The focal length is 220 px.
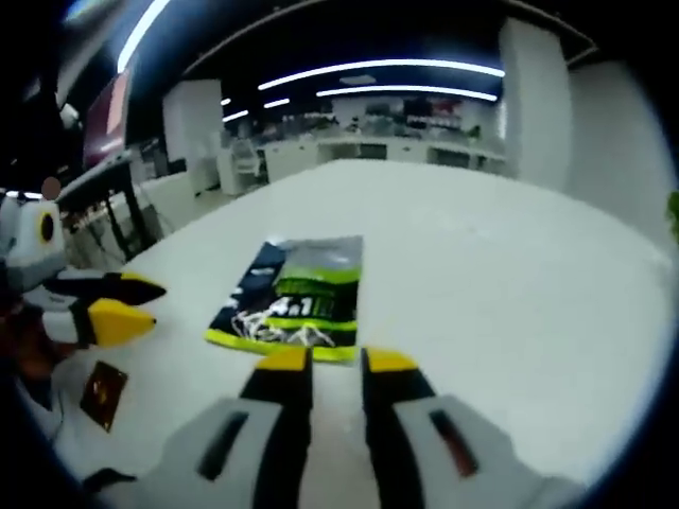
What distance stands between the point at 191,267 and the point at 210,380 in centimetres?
17.4

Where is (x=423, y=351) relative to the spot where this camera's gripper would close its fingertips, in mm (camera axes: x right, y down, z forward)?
(47, 13, 4)

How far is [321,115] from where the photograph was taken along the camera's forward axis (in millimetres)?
4026

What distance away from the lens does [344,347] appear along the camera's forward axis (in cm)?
13.8

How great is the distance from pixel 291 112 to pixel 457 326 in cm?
497.3

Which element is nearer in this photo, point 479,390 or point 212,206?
point 479,390

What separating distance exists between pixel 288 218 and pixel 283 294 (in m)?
0.183

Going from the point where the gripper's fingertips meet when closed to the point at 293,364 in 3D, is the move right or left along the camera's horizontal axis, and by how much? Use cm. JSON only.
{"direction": "left", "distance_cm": 3.2}

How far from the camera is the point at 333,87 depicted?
3.734m

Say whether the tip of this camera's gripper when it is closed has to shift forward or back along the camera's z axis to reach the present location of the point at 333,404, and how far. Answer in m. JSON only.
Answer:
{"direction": "back", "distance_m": 0.021}

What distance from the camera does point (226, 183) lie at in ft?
10.377

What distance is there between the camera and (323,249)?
24.9 centimetres

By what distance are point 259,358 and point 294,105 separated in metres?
4.986

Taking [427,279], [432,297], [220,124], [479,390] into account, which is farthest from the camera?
[220,124]

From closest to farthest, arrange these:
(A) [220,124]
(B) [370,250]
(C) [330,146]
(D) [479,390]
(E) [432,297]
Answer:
(D) [479,390] < (E) [432,297] < (B) [370,250] < (C) [330,146] < (A) [220,124]

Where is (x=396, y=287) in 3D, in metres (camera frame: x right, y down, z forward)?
(0.052, 0.032, 0.191)

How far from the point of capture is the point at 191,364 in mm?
126

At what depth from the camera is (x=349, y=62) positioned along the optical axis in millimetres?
3237

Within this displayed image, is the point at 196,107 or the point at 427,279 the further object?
the point at 196,107

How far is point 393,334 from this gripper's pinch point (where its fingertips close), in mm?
35

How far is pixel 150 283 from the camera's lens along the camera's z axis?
144 millimetres

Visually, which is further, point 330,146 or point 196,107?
point 196,107

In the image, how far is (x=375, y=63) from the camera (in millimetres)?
3212

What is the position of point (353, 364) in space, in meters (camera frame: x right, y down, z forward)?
(0.010, 0.073, 0.130)

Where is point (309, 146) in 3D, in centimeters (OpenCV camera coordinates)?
(-32.9, -119.7, 233.3)

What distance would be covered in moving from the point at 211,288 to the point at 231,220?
0.201 metres

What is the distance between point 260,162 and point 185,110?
7.168 feet
